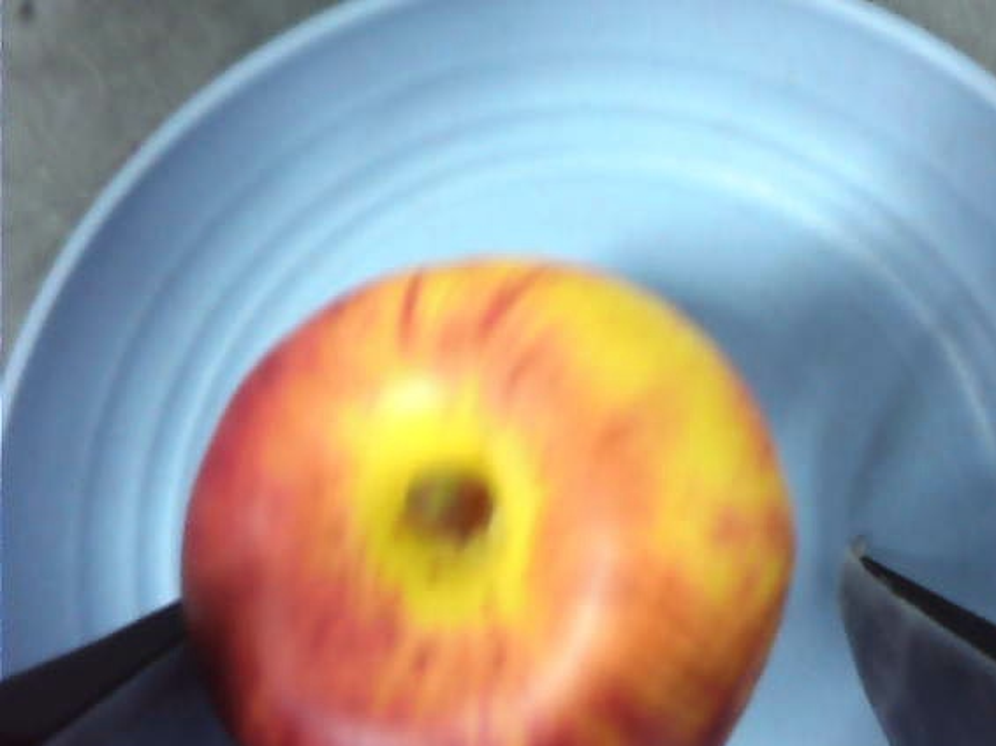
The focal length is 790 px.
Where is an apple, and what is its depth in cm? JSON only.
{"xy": [490, 528], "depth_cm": 7.5}
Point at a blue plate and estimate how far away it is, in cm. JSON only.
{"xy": [901, 254], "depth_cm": 13.9}
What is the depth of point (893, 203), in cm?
13.7
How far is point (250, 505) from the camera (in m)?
0.078
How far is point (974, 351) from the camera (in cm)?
13.8
